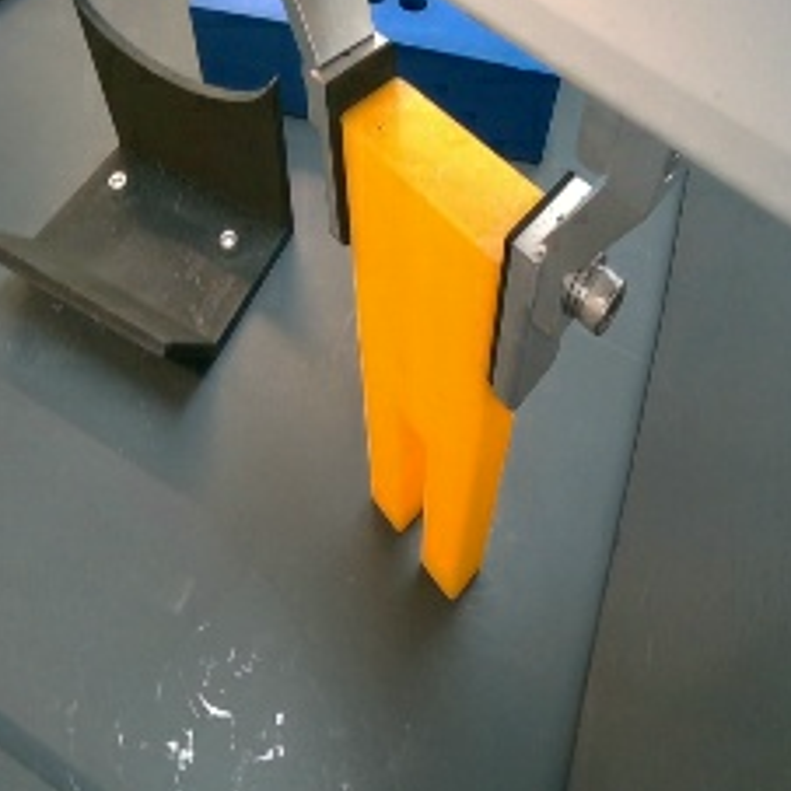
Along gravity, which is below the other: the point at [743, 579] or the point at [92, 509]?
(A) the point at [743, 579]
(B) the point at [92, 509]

B

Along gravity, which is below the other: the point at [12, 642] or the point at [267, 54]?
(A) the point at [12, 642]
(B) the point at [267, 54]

A

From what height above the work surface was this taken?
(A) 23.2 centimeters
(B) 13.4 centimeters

A

